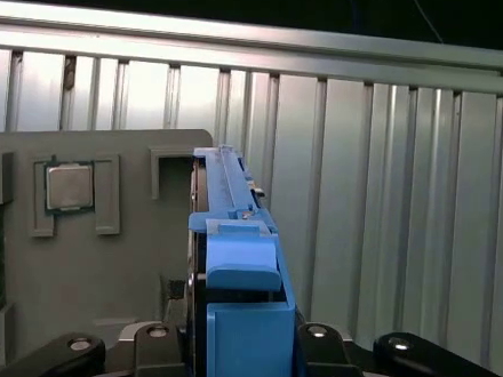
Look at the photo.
If you flipped this picture across its vertical axis, on which side of the disk at (234,293) would the processor chip at (70,185) be: right or left? -> right
Suppose the processor chip at (70,185) was accidentally set down in the disk at (234,293)'s spot. To return it, should it go left or right in this view? -> left
